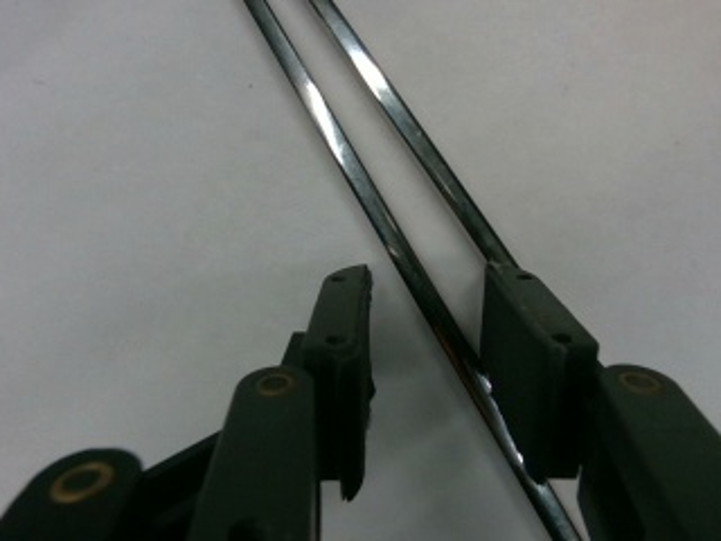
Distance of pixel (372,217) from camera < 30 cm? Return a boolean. True
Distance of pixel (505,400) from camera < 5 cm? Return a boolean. False
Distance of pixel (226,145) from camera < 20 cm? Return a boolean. True
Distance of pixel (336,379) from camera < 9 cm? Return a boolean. True
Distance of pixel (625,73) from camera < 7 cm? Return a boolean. False
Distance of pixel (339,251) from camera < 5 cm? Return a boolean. False
